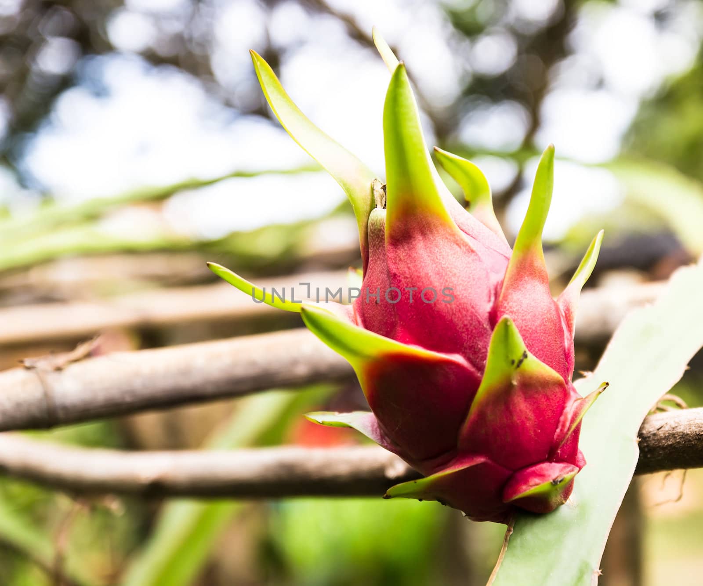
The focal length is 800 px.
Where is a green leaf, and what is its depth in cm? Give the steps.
Pixel: (320, 150)
Edges: (251, 52), (367, 259)
Size in pixels = √((367 - 251)² + (259 - 52)²) = 237 px
True size ≈ 8.0 cm
Depth = focal length · true size / size in pixels = 800 · 8.0 / 237 = 27.0 cm
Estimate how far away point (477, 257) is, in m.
0.26
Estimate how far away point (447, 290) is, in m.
0.25
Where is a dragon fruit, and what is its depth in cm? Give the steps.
Pixel: (448, 322)
Edges: (375, 31), (536, 512)
Size in pixels = √((536 - 375)² + (512 - 31)²) = 507 px
True size ≈ 16.2 cm
Depth = focal length · true size / size in pixels = 800 · 16.2 / 507 = 25.6 cm
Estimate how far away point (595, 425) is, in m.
0.29
